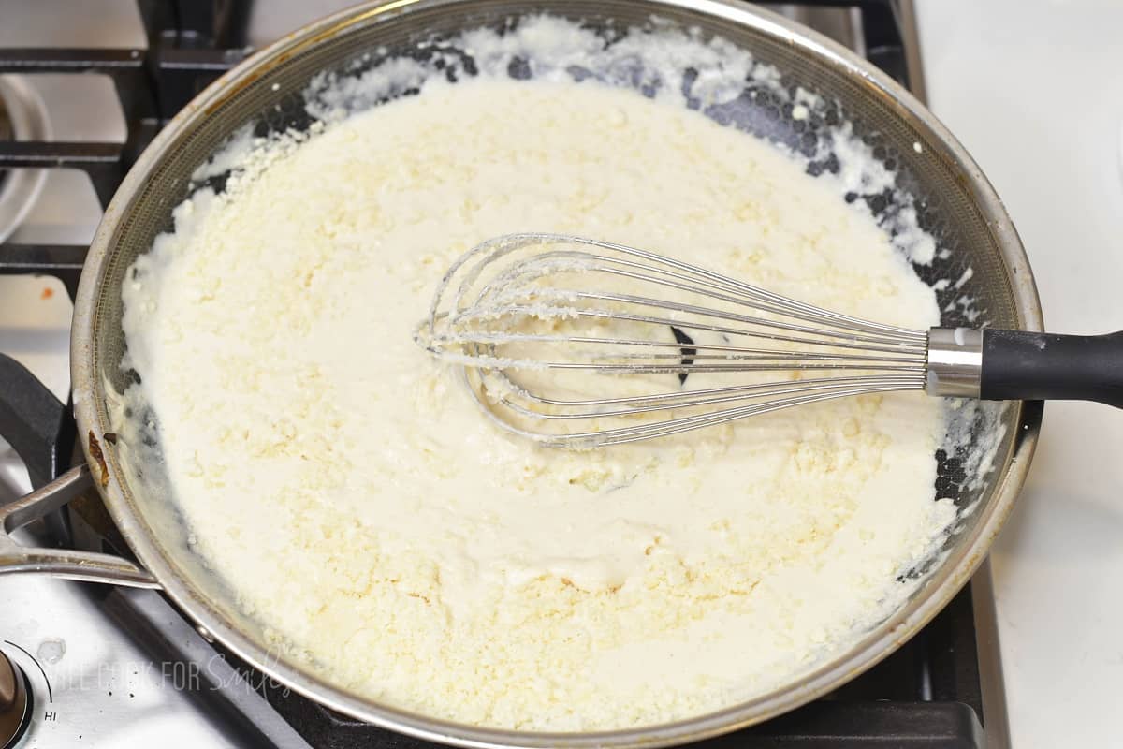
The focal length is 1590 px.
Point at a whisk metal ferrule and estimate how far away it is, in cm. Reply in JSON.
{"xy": [954, 361], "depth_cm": 49.3}
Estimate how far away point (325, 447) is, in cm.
56.2
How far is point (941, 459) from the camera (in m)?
0.56
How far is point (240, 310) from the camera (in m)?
0.59
